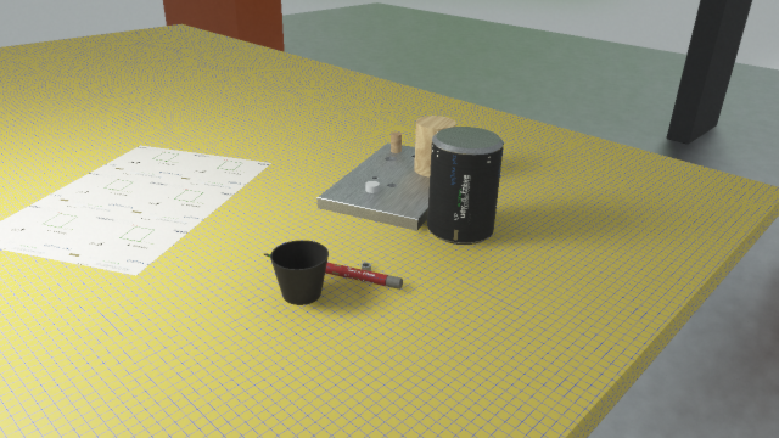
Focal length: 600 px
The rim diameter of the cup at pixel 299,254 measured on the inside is 4.9 centimeters.
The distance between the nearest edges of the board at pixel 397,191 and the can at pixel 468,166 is 0.5 centimeters.
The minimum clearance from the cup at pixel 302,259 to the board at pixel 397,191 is 13.7 centimeters.
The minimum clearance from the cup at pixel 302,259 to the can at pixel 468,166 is 14.3 centimeters.
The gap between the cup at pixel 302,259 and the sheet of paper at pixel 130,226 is 14.4 centimeters.
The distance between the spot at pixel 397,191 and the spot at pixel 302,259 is 19.8 centimeters.
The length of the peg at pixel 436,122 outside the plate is 6.5 centimeters.
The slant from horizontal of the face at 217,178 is 0°.
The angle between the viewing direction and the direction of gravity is 62°.
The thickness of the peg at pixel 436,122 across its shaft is 5.0 centimeters.
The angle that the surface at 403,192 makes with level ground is 0°.
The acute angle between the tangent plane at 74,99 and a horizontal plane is 0°.
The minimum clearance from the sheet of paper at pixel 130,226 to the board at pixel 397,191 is 11.2 centimeters.
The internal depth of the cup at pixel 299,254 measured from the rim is 3.8 centimeters.
